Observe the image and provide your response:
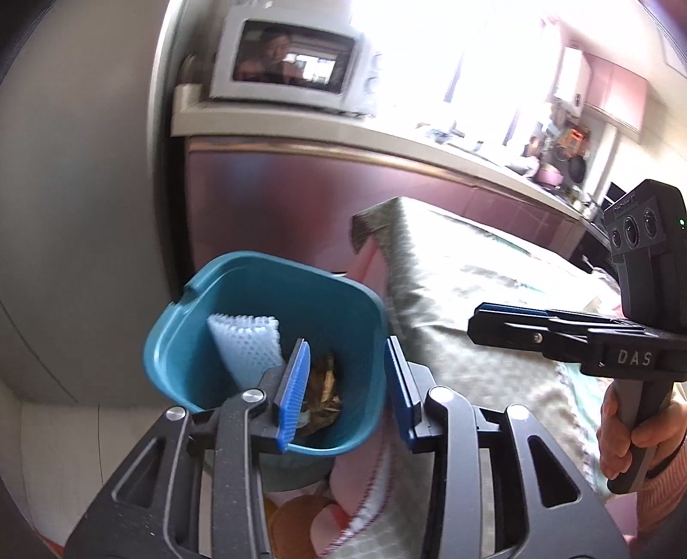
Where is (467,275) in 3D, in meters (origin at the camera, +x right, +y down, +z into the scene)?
(0.130, -0.002, 0.264)

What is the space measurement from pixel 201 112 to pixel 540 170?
2148mm

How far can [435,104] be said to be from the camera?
977mm

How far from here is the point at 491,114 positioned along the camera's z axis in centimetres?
132.4

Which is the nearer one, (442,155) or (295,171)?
(295,171)

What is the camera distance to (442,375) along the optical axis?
154 mm

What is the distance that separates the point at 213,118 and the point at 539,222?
1.33m

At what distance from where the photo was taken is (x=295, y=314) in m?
0.31

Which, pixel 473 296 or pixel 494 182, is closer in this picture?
pixel 473 296

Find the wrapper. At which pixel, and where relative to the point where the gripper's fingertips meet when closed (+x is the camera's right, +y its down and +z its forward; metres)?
(322, 387), offset (-0.028, 0.098, 0.169)

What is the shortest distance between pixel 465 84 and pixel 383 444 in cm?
171.0

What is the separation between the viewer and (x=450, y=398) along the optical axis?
0.07 m

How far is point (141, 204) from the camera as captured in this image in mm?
289

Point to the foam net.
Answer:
[247,344]

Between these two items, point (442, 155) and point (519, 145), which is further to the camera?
point (519, 145)

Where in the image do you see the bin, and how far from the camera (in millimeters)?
[180,370], 202 millimeters

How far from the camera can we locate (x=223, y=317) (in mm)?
251

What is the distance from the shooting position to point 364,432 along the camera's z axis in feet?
0.54

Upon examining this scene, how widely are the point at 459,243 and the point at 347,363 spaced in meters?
0.21

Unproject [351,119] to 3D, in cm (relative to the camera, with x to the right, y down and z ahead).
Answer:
(1.1, -35.1, 51.3)
